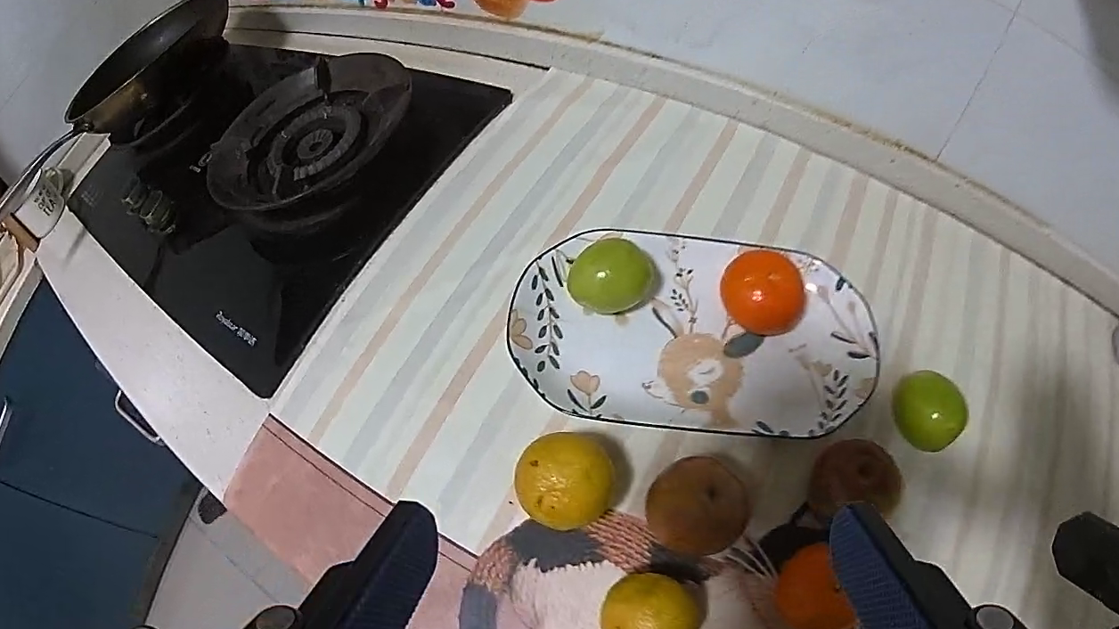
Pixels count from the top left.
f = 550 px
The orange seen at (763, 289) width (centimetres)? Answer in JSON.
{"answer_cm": 6}
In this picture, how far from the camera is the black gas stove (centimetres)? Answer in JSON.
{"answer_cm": 42}
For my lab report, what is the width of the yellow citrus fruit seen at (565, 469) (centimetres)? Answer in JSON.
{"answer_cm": 6}
